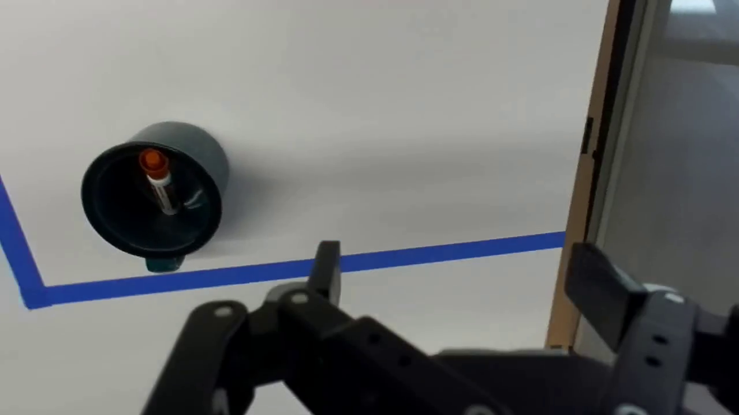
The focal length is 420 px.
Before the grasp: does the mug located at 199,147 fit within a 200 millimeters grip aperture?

Yep.

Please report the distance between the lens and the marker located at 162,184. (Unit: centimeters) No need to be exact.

Approx. 35 centimeters.

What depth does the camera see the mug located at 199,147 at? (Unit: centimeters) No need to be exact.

Approx. 37 centimeters.

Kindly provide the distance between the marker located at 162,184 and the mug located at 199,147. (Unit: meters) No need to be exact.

Approx. 0.04 meters.

